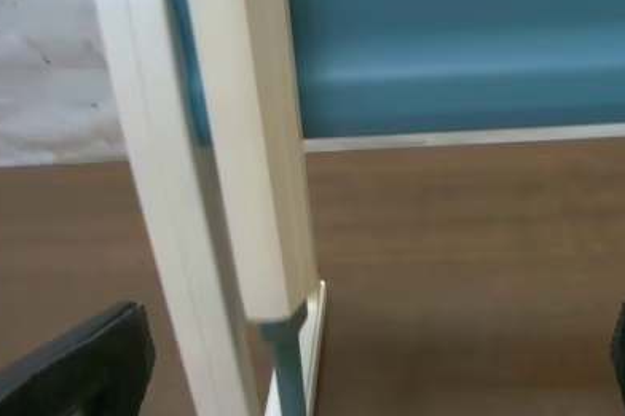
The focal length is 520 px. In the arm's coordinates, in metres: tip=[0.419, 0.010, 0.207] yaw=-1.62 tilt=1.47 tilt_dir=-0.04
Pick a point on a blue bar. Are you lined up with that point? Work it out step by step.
Blue bar: pixel (576, 2)
Going straight down, the gripper lands: below the picture
Gap right in the picture ~ 0.057 m
Gap up in the picture ~ 0.085 m
Picture right, in the arm's axes = (cos(yaw), sin(yaw)) = (cos(-1.62), sin(-1.62)) = (-0.049, -0.999)
Picture up, in the arm's axes = (-sin(yaw), cos(yaw)) = (0.999, -0.049)
Move = gap right * picture right + gap up * picture up = 0.057 * (-0.049, -0.999) + 0.085 * (0.999, -0.049) = (0.082, -0.061) m
Target = tip + move = (0.419, 0.010) + (0.082, -0.061) = (0.501, -0.051) m
Distance to move = sqrt(0.082**2 + (-0.061)**2) = 0.102 m
Lined up (within 0.02 m)? 0.102 >= 0.02, so no
